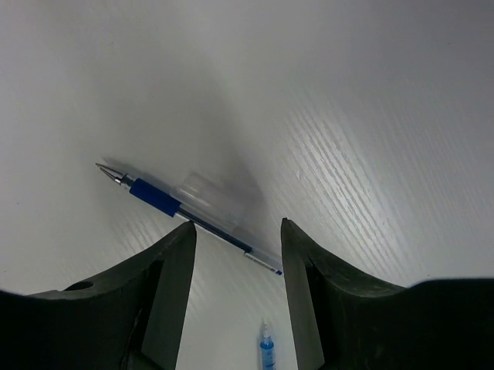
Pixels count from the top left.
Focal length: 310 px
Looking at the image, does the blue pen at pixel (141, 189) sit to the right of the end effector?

No

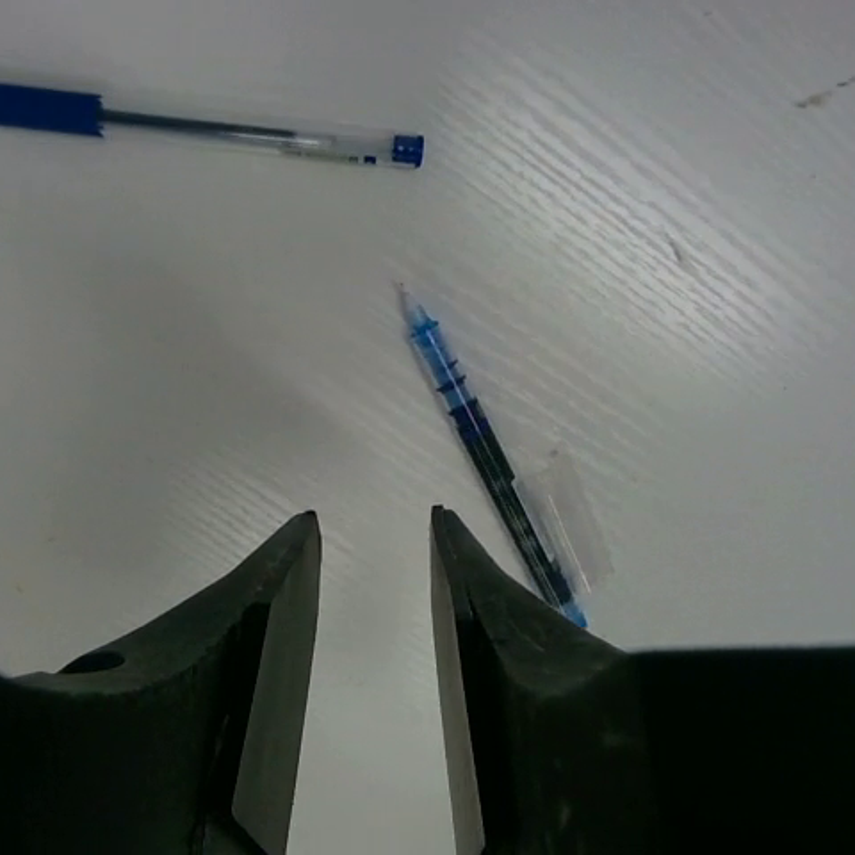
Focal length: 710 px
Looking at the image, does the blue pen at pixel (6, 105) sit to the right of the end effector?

No

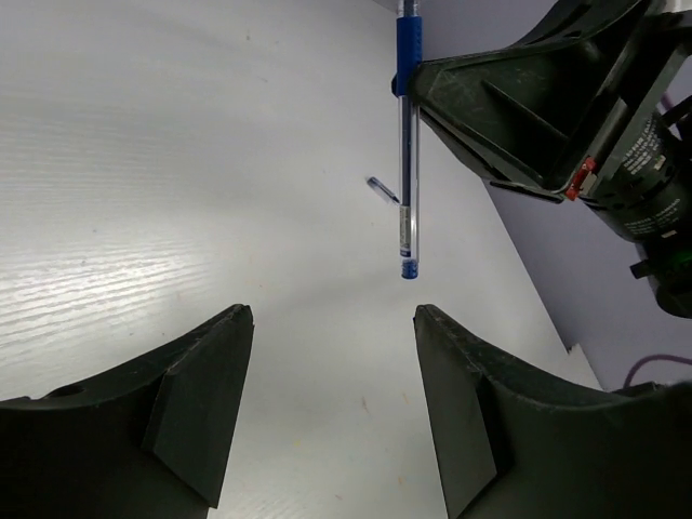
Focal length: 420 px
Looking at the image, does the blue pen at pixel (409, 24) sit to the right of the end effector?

Yes

